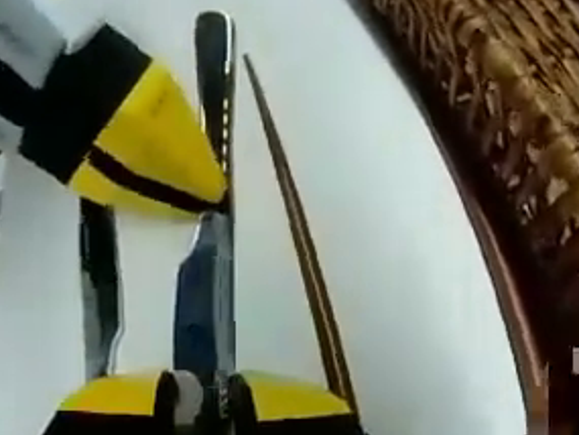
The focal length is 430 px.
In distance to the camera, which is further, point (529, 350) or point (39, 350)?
point (39, 350)

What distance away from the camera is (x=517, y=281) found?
4.30 inches

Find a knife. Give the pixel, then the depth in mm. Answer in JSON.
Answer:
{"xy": [100, 285], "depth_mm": 154}

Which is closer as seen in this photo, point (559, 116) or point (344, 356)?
point (559, 116)

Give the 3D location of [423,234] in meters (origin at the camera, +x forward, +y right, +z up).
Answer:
(0.125, 0.040, -0.005)

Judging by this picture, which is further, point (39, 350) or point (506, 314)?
point (39, 350)

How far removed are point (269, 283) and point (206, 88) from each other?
3.56 inches

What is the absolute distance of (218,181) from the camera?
140 millimetres

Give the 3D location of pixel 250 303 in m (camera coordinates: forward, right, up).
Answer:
(0.133, -0.012, -0.027)

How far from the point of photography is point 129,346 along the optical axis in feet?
0.46

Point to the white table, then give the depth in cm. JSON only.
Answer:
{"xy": [374, 143], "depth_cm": 14.2}

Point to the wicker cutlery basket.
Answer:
[577,41]

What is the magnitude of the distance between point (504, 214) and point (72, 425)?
0.12 meters

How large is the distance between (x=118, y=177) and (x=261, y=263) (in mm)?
55

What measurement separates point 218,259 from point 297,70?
0.08 metres

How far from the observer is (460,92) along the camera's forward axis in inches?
4.63

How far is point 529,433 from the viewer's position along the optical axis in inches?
3.65

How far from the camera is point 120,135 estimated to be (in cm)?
11.1

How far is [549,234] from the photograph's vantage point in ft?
0.30

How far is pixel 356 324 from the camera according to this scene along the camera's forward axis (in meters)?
0.12

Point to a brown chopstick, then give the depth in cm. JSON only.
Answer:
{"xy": [301, 244], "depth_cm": 13.6}
